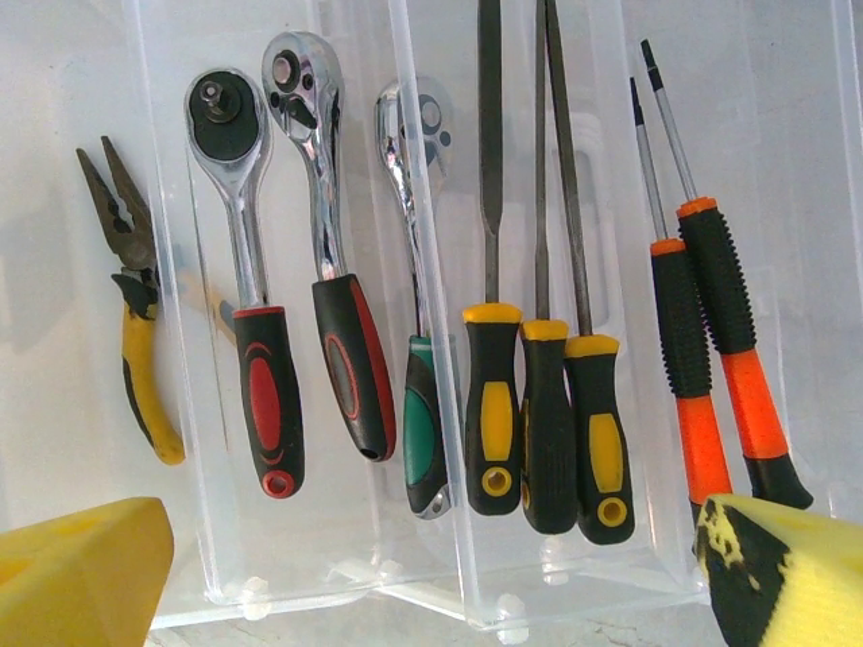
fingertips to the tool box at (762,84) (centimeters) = 29
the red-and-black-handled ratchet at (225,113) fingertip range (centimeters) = 15
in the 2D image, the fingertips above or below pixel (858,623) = above
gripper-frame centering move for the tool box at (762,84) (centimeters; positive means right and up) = [17, 6]
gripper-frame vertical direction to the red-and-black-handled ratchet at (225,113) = up
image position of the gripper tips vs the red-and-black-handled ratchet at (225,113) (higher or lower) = lower
